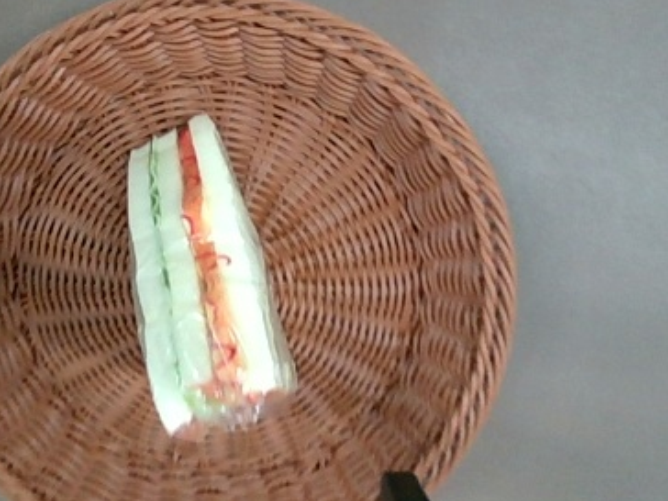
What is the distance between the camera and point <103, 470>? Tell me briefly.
The depth of point <103, 470> is 15.0 inches.
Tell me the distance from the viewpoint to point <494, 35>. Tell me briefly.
The range from the camera to point <494, 35> is 15.0 inches.
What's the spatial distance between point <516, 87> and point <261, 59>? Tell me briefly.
Measured point to point, point <516, 87> and point <261, 59> are 5.5 inches apart.
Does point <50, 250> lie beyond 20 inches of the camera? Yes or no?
no
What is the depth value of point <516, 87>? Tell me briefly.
Point <516, 87> sits 15.2 inches from the camera.
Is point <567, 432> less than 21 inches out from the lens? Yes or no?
yes
